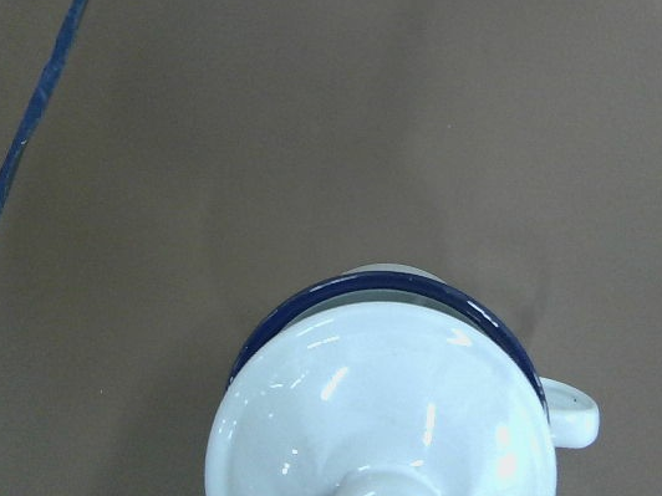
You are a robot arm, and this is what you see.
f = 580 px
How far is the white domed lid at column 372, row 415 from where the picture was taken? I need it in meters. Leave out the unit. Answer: 0.145
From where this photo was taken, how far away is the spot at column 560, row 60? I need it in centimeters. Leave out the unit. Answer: 27.1
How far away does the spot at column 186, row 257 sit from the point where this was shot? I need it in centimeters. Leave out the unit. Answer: 30.0
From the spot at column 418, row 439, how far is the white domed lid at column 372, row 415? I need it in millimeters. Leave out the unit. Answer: 13
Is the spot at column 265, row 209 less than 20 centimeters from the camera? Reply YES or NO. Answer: NO
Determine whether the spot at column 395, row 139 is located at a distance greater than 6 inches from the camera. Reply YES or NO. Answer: YES
